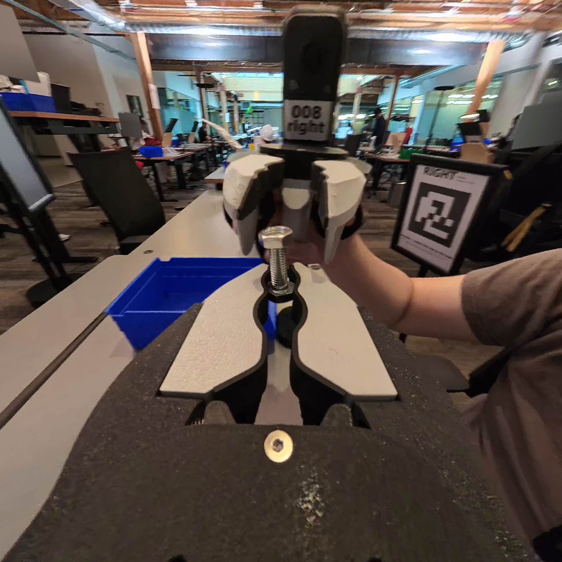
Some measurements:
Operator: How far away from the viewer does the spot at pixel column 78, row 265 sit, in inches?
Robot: 86 in
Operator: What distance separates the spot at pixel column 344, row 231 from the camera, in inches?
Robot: 8 in
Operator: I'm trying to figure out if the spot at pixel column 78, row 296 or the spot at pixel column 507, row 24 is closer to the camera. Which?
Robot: the spot at pixel column 78, row 296
